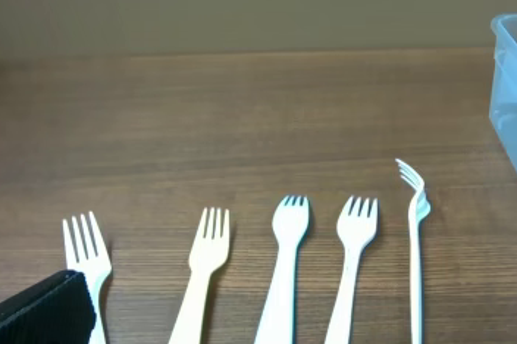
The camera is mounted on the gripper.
Identify whether the white fork at (91,260) is left or right of the gripper in the image.
From what I can see, left.
how far in front of the tool tip is the white fork at (91,260), along the approach
18.0 cm along the approach axis.
